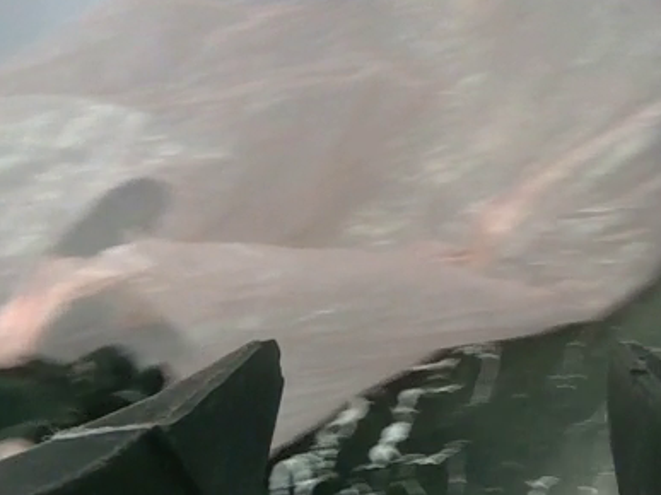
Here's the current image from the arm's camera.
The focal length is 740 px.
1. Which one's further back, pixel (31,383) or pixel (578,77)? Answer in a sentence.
Of pixel (31,383) and pixel (578,77), the one sitting further away is pixel (578,77).
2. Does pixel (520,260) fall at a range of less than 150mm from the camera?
Nope
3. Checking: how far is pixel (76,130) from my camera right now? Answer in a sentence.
From the viewpoint of this photo, pixel (76,130) is 292mm away.
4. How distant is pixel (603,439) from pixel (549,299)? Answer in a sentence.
Measured in 3D, the distance from pixel (549,299) to pixel (603,439) is 108mm.
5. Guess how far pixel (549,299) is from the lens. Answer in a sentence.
By my estimate, pixel (549,299) is 361mm from the camera.
